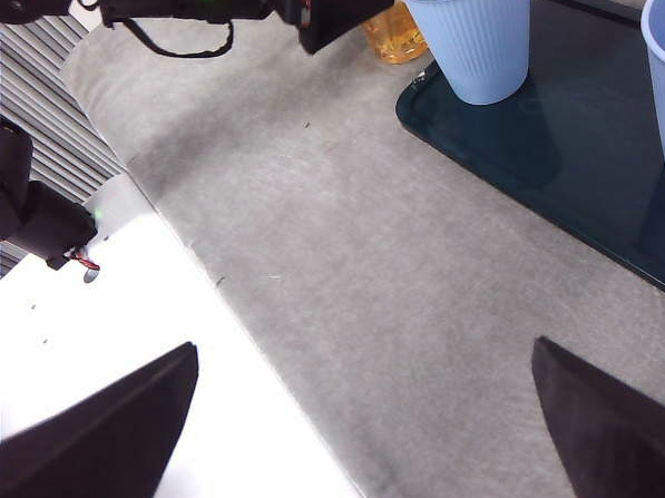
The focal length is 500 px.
Compared with the fingertips, the tray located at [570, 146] sits off to the side by 0.134 m to the right.
Compared with the fingertips, the bottle sits off to the side by 0.027 m to the right.
The remaining forward travel before the fingers are even with the bottle is 0.351 m.
